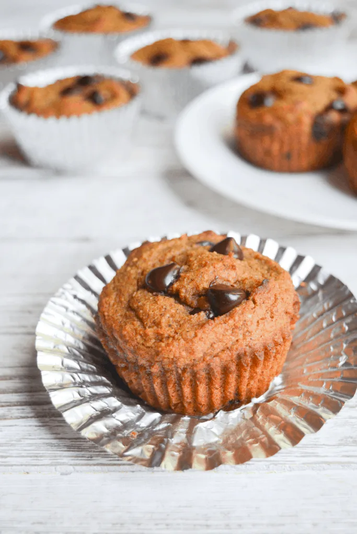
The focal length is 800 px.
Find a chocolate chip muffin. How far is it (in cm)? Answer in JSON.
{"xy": [198, 323], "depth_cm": 25.7}
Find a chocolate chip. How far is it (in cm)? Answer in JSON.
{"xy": [225, 298], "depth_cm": 25.5}
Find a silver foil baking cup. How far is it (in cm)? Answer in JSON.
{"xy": [177, 80], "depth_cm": 47.2}
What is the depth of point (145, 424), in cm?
26.0
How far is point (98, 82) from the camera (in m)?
0.432
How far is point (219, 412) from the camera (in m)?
0.267
